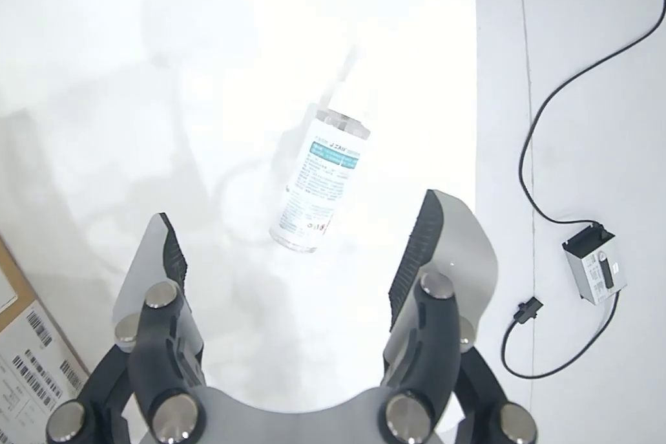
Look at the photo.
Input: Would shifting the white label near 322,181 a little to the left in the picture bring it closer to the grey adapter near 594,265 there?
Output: No
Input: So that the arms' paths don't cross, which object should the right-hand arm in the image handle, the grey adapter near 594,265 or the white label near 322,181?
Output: The grey adapter
